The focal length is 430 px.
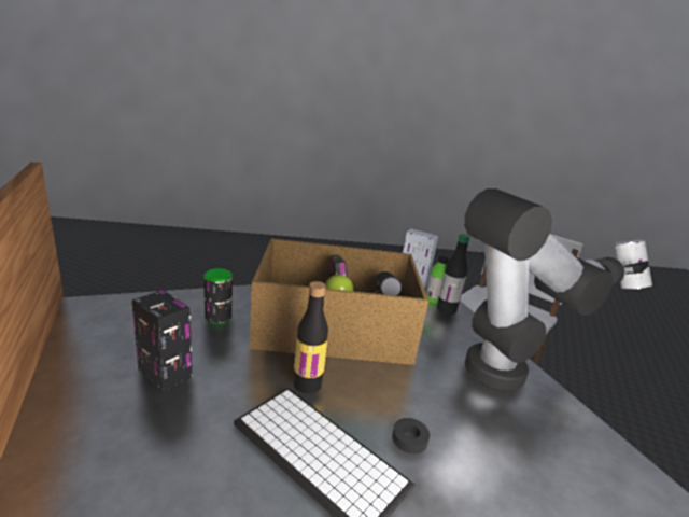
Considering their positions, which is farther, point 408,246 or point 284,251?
point 408,246

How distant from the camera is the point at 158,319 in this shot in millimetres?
761

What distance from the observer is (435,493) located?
0.692 m

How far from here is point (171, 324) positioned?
2.583ft

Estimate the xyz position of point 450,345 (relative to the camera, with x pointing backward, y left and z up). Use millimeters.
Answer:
(-1090, -268, -219)

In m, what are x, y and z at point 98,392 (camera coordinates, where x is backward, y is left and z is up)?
(-0.805, 0.460, -0.251)

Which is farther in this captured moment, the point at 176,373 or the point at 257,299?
the point at 257,299

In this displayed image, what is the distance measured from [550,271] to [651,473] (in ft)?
1.311

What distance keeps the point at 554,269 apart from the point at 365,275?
48.6 centimetres

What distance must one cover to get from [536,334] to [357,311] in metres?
0.384

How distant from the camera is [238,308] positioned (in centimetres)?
113.1

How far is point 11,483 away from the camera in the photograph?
62.6 cm

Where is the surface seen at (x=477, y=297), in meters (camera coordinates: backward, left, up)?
(-2.241, -0.691, -0.204)

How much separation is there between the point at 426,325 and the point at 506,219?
18.94 inches

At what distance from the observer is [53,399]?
778 mm

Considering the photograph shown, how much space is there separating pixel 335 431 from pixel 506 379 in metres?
0.408

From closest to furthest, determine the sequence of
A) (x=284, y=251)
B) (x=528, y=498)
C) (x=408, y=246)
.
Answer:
(x=528, y=498)
(x=284, y=251)
(x=408, y=246)

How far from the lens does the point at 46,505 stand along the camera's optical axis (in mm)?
602

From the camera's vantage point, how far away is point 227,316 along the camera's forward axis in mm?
1059

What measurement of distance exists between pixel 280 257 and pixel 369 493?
657 millimetres

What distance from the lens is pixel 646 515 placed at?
2.300 feet

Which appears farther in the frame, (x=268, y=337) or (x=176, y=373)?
(x=268, y=337)

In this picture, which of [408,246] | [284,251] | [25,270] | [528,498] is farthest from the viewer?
[408,246]
